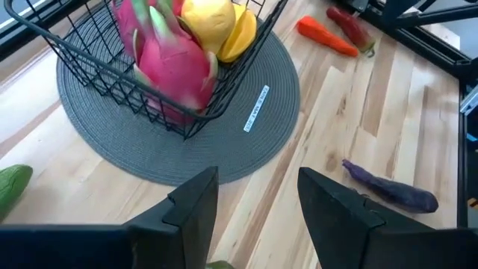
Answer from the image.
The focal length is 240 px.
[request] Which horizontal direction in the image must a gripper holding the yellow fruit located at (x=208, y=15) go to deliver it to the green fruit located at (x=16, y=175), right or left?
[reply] left
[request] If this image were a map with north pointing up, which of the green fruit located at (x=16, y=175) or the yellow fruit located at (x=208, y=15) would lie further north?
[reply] the yellow fruit
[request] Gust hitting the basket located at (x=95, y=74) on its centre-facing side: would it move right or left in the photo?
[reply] left
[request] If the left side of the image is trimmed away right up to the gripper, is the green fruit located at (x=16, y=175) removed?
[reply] yes
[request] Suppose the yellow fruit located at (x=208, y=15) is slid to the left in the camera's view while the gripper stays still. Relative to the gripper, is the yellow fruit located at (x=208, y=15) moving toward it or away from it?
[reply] away from it
